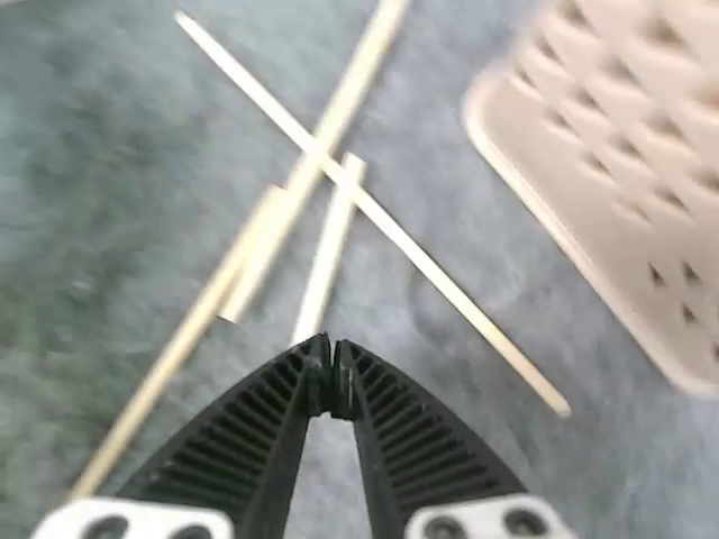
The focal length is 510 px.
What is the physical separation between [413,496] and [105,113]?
0.173 metres

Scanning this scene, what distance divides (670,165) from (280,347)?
0.436ft

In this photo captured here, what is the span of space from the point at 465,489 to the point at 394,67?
15.7cm

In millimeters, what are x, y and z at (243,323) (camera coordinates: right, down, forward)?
(-46, 20, 184)

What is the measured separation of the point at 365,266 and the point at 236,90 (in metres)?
0.081

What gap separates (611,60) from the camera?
0.115 metres

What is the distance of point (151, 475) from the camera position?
82 millimetres

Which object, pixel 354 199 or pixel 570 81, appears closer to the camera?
pixel 570 81

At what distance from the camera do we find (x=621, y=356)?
0.635 feet

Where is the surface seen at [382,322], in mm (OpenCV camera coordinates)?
(4, 20, 187)

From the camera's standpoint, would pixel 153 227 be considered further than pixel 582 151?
Yes

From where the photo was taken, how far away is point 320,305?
0.186 meters

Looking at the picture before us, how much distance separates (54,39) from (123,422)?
140mm

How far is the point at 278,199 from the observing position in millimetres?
185

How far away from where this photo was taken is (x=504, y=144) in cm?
18.3

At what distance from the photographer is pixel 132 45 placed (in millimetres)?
186

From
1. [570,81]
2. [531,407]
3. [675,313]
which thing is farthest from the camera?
[531,407]

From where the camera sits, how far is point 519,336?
7.52 inches

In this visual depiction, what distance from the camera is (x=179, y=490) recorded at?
0.262 feet

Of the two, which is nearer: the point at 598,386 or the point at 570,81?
the point at 570,81

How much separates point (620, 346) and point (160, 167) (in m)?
0.184

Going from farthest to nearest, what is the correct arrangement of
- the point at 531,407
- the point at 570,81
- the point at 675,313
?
1. the point at 531,407
2. the point at 675,313
3. the point at 570,81

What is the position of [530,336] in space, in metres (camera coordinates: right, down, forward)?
(0.060, 0.025, 0.191)
